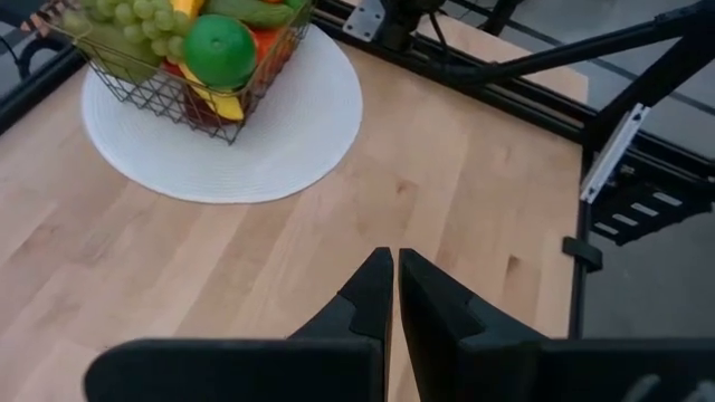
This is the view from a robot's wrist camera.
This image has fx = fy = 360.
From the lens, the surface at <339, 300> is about 0.07 m away.
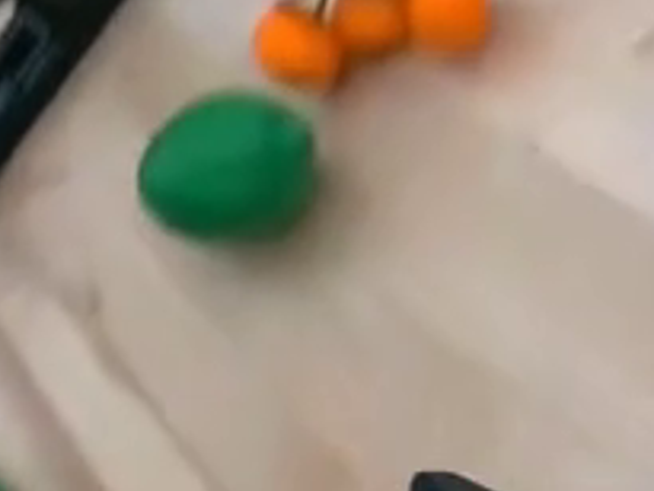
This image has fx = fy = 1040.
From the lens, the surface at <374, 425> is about 0.42 m away.
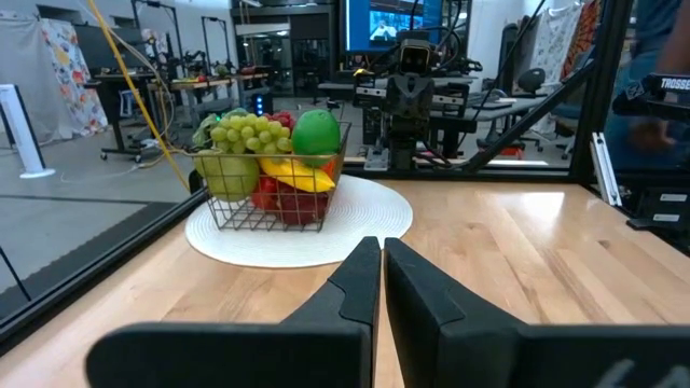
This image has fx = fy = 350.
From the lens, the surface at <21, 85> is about 4.16 m away.
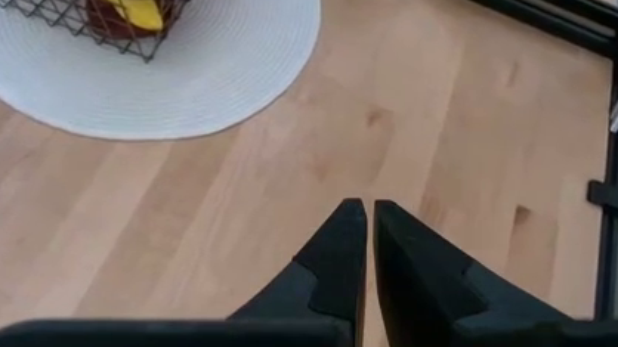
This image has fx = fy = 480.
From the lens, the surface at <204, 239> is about 0.41 m away.
